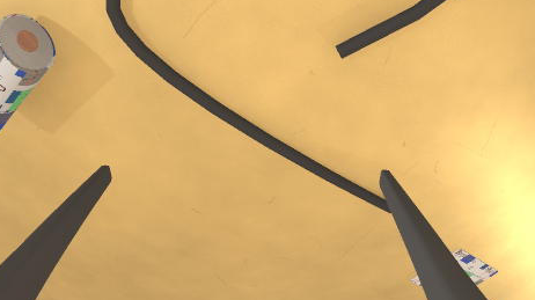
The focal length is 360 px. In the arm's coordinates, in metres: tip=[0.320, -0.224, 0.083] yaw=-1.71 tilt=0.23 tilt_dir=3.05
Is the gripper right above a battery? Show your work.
Battery: at (5, 73)
Where the gripper would land: (252, 65)
Offset right in the picture ~ -0.105 m
Offset up in the picture ~ 0.017 m, after correcting for the viewing angle (in raw pixels, the point is below the landing spot)
Picture right, in the arm's axes = (cos(yaw), sin(yaw)) = (cos(-1.71), sin(-1.71)) = (-0.139, -0.990)
Picture up, in the arm's axes = (-sin(yaw), cos(yaw)) = (0.990, -0.139)
Move = offset right * picture right + offset up * picture up = -0.105 * (-0.139, -0.990) + 0.017 * (0.990, -0.139) = (0.031, 0.102) m
Goal = tip + move = (0.320, -0.224) + (0.031, 0.102) = (0.351, -0.122) m
Length of the move = sqrt(0.031**2 + 0.102**2) = 0.107 m
Lined up (within 0.02 m)? 0.107 >= 0.02, so no
